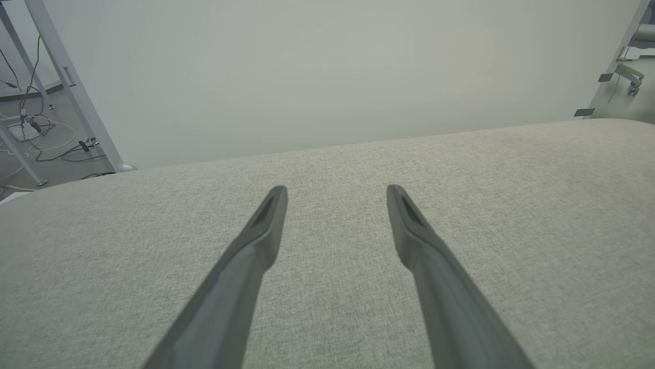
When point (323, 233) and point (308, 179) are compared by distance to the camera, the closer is point (323, 233).
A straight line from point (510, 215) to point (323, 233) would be 158mm long.
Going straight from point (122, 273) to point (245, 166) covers 161mm.
